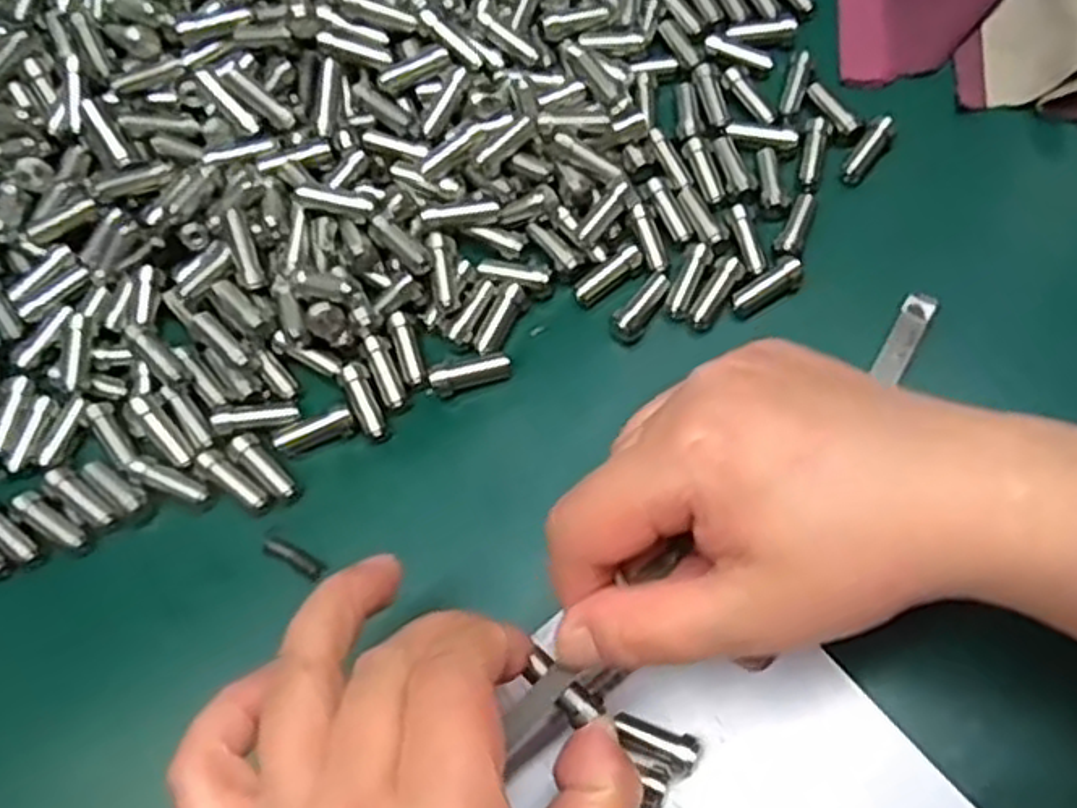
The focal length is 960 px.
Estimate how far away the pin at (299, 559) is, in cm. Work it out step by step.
Edges: (265, 539), (325, 577)
Real size ≈ 2.3 cm
Size in pixels = sqrt((325 - 265)^2 + (577 - 539)^2) = 71 px
Depth = focal length * real size / size in pixels = 960 * 2.3 / 71 = 31.1 cm
